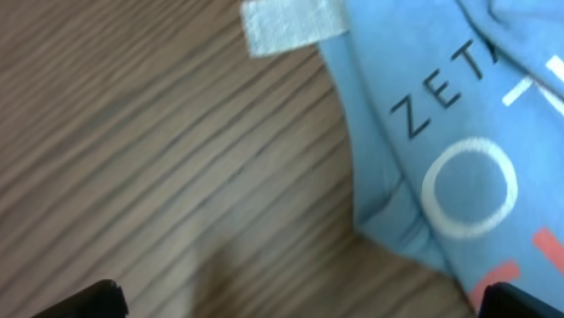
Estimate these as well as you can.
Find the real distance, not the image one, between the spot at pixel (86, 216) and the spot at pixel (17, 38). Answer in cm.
8.7 cm
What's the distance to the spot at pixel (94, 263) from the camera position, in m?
0.167 m
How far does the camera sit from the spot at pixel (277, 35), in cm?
17.4 cm
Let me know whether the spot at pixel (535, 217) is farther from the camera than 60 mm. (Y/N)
Y
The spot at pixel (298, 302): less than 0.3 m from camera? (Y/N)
Y
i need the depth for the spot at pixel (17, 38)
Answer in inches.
7.1 in
